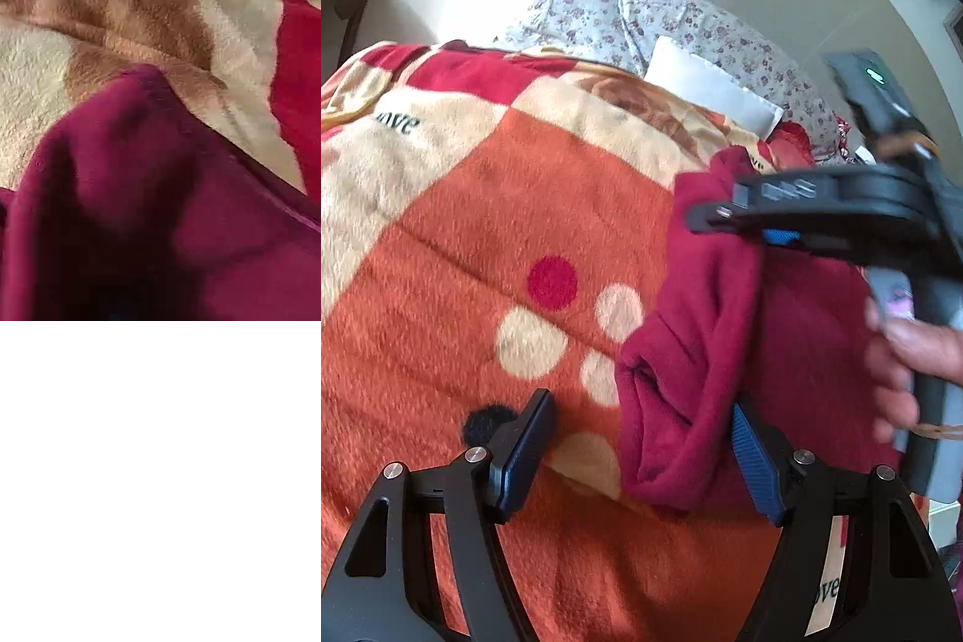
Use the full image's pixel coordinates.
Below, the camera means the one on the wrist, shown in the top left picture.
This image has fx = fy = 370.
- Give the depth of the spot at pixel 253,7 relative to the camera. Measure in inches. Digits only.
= 10.0
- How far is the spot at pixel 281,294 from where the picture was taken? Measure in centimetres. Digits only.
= 11.5
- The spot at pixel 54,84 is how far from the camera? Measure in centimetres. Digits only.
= 14.8
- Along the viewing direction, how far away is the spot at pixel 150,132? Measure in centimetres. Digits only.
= 10.1
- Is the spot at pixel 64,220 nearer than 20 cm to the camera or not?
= yes
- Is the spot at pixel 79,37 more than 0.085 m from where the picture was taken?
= yes
